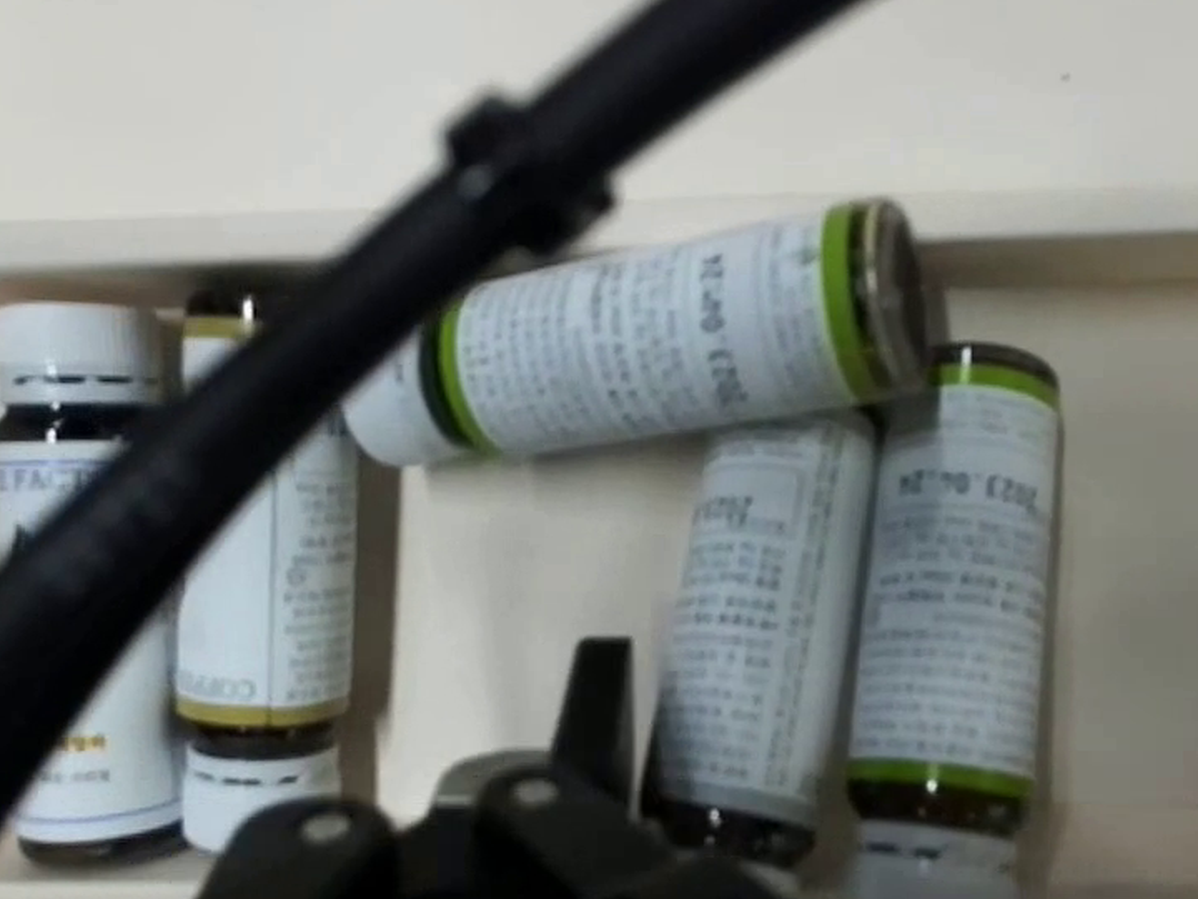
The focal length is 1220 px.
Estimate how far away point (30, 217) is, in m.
0.187
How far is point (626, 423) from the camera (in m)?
0.163
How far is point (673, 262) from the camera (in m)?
0.154
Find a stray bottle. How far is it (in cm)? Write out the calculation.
Position in the image: (965, 478)
Endpoints: (861, 636), (1043, 653)
Apparent size = sqrt((1043 - 861)^2 + (653 - 636)^2) = 183 px
Physical size: about 2.5 cm
Distance from the camera = focal length * physical size / apparent size = 1220 * 2.5 / 183 = 16.7 cm
